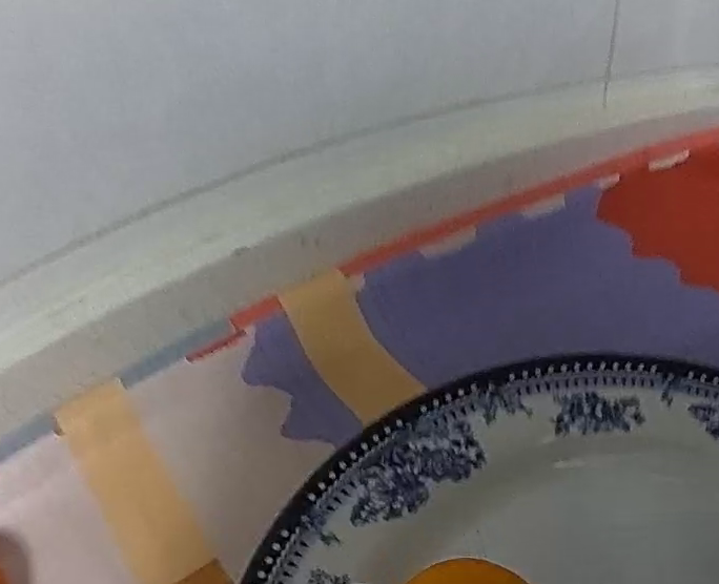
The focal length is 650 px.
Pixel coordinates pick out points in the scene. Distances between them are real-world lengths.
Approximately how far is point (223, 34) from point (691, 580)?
0.212 metres

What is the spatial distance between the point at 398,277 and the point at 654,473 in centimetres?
11.7

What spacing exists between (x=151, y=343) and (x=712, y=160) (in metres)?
0.290

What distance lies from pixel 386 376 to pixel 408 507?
0.062m

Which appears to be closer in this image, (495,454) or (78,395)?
(495,454)

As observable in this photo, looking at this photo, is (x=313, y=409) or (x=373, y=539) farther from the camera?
(x=313, y=409)

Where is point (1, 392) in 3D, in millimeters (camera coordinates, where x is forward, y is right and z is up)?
(186, -117, -25)

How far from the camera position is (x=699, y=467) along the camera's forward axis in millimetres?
169

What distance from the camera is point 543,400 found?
189 mm

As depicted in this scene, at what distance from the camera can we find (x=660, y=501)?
16.3cm

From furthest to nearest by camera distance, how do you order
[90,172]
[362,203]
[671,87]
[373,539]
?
[671,87] → [362,203] → [90,172] → [373,539]

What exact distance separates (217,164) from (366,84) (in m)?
0.061

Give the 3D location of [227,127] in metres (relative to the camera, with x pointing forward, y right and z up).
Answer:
(0.210, -0.045, 0.056)

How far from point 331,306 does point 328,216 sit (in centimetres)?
3.2

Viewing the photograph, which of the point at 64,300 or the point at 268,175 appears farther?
the point at 268,175

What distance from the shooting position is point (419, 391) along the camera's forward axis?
0.707 feet

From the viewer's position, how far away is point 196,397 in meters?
0.211

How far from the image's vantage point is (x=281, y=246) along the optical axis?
0.226 m

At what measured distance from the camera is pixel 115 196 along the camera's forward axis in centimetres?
19.9

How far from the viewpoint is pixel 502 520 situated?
163mm

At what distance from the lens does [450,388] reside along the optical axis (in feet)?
0.633

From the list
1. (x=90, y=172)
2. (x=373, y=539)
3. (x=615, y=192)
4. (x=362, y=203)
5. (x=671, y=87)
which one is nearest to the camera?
(x=373, y=539)

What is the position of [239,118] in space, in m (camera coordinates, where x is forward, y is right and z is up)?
(0.211, -0.041, 0.059)
